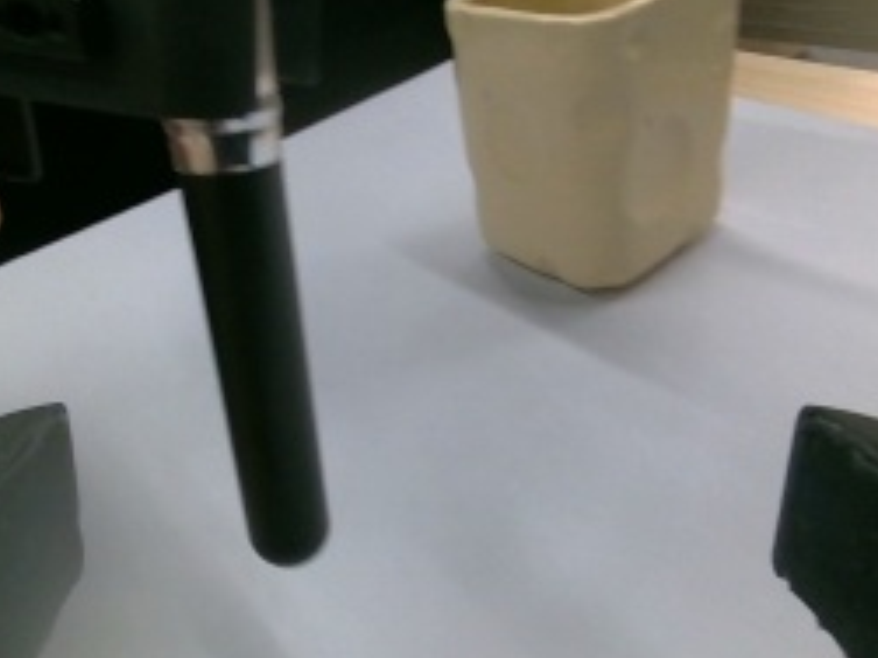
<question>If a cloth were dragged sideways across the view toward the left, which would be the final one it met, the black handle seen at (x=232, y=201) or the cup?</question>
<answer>the black handle</answer>
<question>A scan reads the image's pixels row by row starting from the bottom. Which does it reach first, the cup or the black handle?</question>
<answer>the black handle</answer>
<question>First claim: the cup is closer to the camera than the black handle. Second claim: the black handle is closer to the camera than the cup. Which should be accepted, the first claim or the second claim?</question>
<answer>the second claim</answer>
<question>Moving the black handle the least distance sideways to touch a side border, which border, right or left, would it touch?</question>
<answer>left</answer>
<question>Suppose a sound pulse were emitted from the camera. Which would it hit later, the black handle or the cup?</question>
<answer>the cup</answer>
